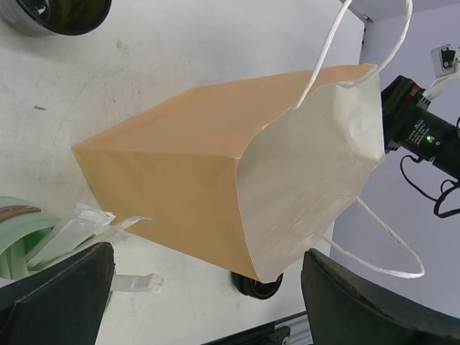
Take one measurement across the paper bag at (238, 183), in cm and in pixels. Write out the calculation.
Real size ≈ 32.3 cm
Opposite edges: (102, 207), (382, 159)
Size in the image = sqrt((382 - 102)^2 + (207 - 159)^2) = 284 px
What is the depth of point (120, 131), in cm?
41.9
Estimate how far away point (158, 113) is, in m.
0.440
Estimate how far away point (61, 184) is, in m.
0.418
